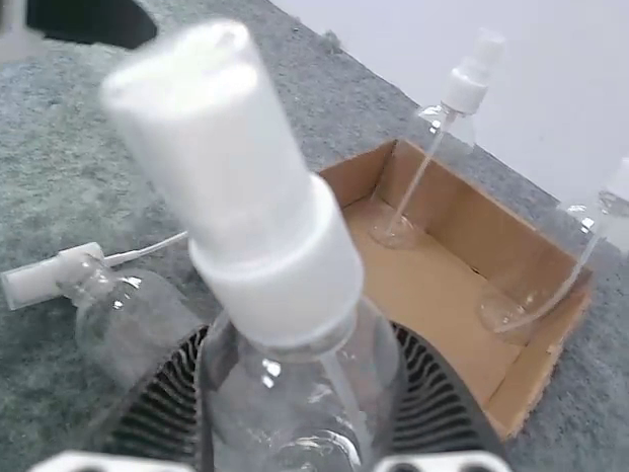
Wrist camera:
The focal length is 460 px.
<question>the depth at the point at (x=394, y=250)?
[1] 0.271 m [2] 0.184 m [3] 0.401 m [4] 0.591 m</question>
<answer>3</answer>
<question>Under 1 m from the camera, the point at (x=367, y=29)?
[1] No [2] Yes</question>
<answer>2</answer>
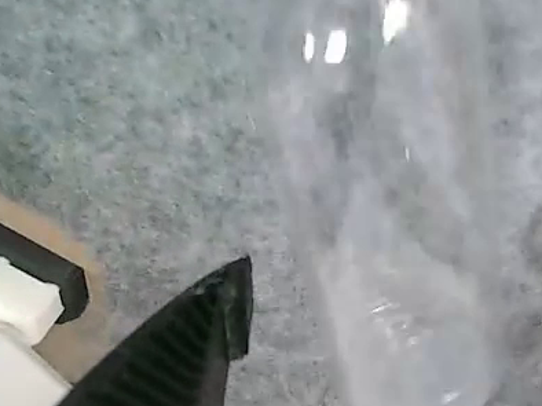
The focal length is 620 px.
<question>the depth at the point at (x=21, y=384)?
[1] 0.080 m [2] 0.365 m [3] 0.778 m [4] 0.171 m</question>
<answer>4</answer>
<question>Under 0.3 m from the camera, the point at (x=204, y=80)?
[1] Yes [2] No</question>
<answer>1</answer>
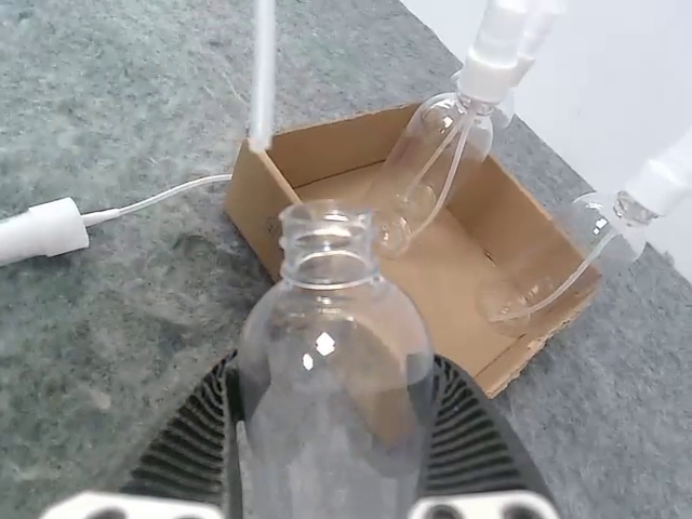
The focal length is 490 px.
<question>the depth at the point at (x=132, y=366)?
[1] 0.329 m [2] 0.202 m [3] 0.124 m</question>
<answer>2</answer>
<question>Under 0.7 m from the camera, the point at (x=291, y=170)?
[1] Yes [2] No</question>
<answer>1</answer>
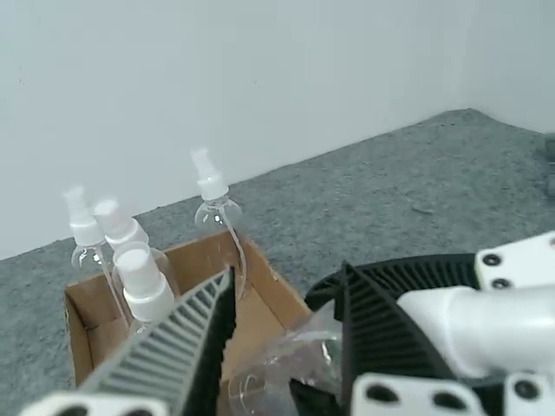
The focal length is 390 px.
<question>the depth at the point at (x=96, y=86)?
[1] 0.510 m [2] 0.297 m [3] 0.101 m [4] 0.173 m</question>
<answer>1</answer>
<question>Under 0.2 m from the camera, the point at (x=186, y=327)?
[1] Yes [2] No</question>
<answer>1</answer>
